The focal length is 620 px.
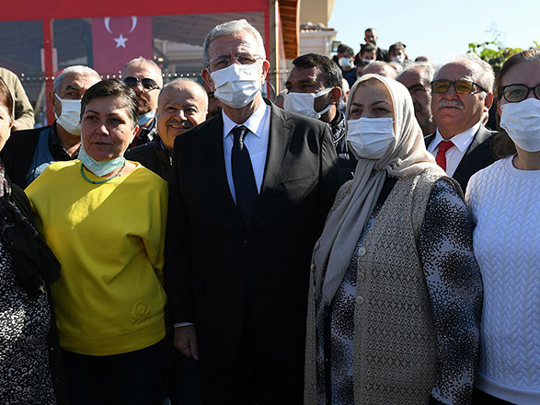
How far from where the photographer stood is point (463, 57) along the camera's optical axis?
3979 mm

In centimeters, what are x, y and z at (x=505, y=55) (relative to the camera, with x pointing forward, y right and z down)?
(818, 310, -193)

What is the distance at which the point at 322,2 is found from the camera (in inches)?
1090

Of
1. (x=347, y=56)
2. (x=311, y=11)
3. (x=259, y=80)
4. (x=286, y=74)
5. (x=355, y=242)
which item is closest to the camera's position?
(x=355, y=242)

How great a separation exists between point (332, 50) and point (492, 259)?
1748cm

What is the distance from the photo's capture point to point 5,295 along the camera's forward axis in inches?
113

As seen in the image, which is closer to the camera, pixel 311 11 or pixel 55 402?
pixel 55 402

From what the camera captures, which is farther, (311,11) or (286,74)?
(311,11)

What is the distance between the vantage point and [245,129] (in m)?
3.38

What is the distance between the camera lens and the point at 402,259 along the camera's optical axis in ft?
8.80

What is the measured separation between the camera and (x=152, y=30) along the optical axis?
9956mm

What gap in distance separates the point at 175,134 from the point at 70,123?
75 cm

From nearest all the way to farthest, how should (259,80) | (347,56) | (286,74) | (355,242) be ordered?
(355,242), (259,80), (286,74), (347,56)

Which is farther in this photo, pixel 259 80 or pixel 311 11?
pixel 311 11

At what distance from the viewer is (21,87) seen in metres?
6.64

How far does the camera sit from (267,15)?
31.8 ft

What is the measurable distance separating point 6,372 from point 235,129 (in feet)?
5.44

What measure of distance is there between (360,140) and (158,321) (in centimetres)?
146

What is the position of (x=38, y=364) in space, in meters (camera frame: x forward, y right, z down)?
(2.98, -1.12, 0.78)

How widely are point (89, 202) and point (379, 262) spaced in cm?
156

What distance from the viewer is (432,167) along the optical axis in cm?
285

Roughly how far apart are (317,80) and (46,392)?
120 inches

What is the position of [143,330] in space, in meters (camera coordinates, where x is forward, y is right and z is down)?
(3.30, -0.68, 0.68)
